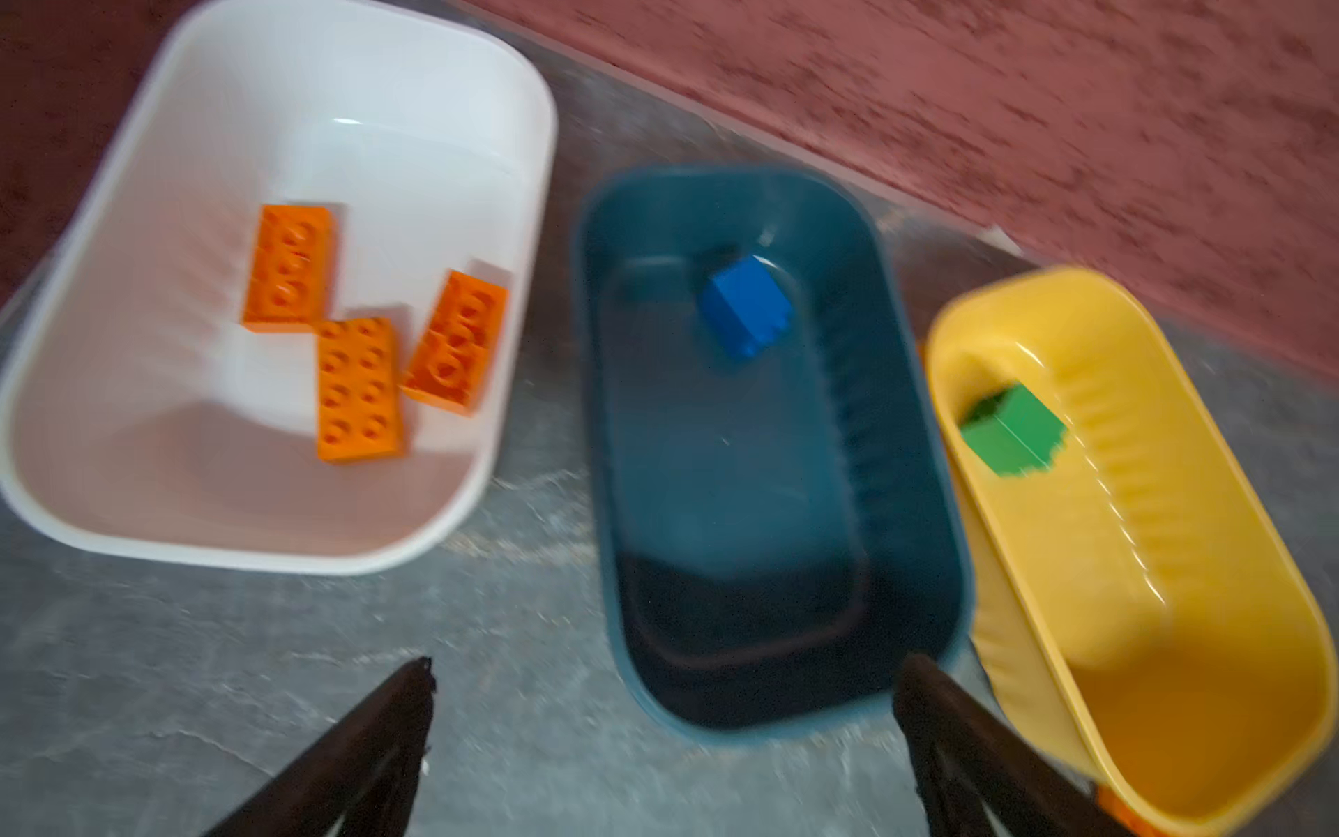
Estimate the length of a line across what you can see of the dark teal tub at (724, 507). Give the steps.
True span ≈ 24.3 cm
Edge pixels: (742, 166), (803, 731)
Span in the image = √((803 - 742)² + (731 - 166)²) = 568 px
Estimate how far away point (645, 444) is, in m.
0.26
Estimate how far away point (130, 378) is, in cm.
19.7
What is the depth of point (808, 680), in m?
0.22
